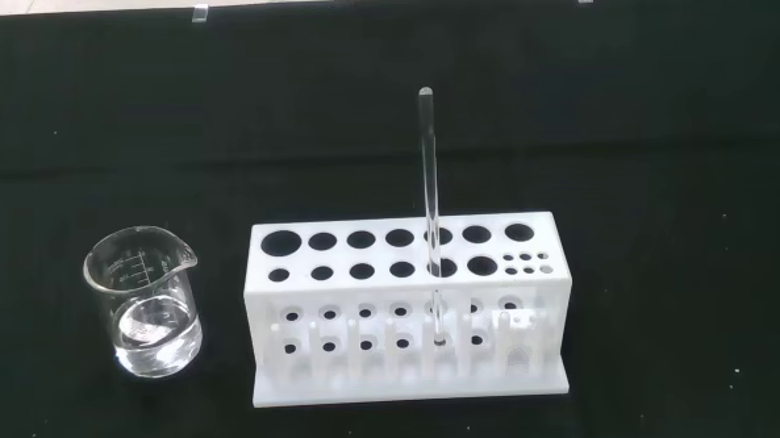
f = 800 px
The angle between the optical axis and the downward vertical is 47 deg.
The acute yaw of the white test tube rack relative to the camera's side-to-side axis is 3 deg.
